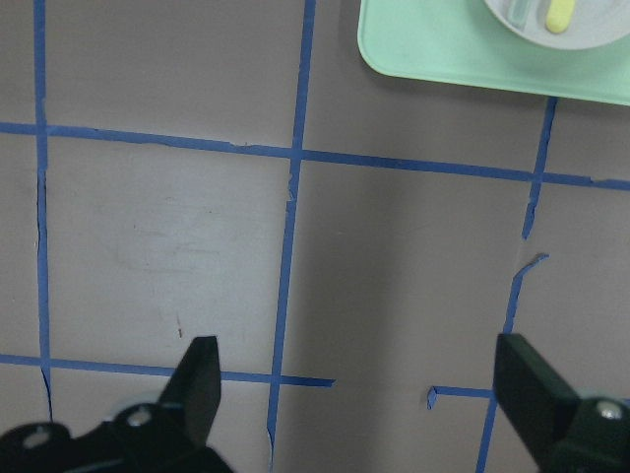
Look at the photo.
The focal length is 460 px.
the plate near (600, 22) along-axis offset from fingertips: 30.5 centimetres.
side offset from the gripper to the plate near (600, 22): Right by 23.5 centimetres.
